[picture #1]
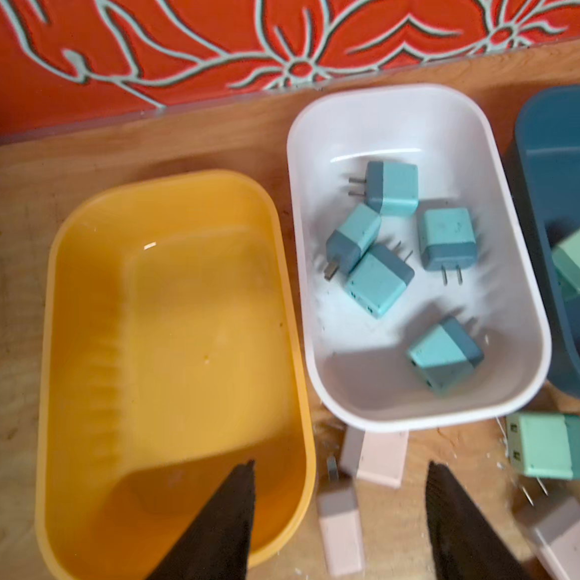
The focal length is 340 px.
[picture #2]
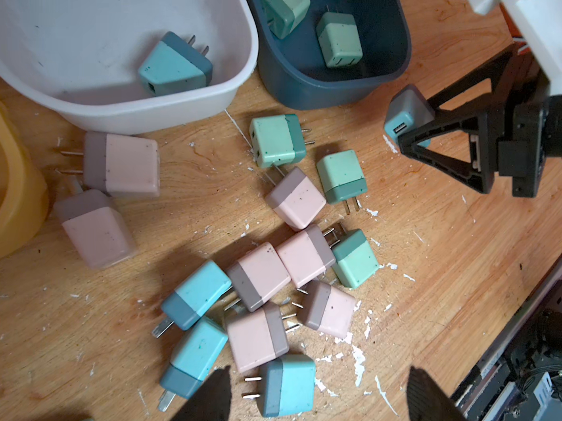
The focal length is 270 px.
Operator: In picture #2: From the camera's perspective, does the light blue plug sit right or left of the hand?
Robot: left
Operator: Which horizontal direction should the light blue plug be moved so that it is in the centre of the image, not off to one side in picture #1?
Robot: left
